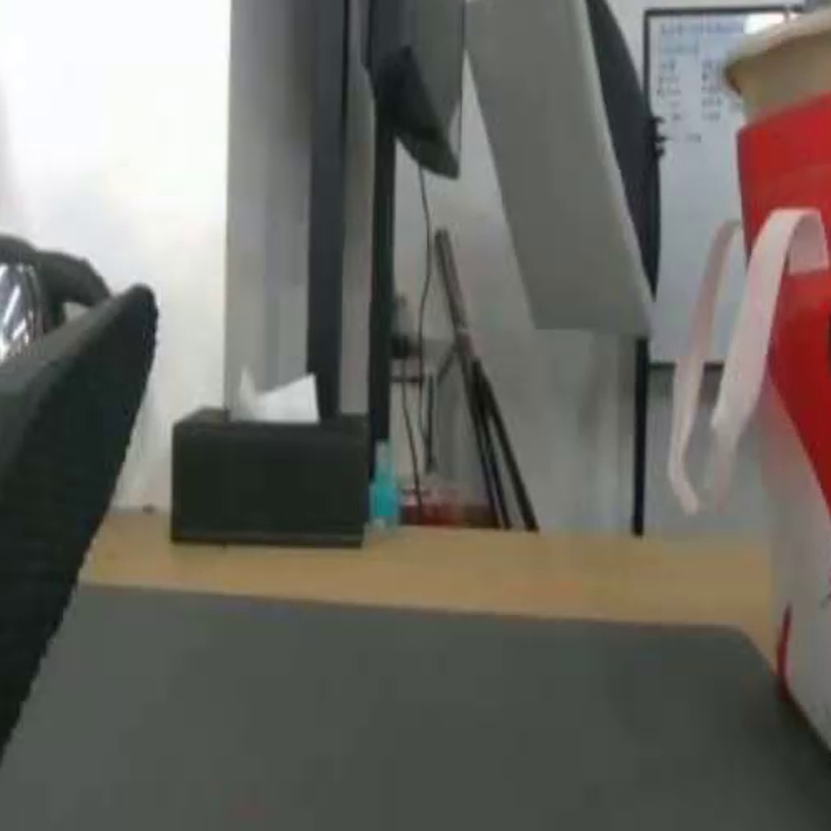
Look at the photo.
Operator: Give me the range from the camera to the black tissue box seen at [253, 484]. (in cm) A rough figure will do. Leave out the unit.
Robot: 85
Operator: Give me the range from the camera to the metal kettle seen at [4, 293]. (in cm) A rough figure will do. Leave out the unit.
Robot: 86
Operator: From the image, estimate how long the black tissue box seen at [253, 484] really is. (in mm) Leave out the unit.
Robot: 202
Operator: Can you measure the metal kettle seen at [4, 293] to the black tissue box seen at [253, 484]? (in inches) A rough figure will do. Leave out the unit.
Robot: 12
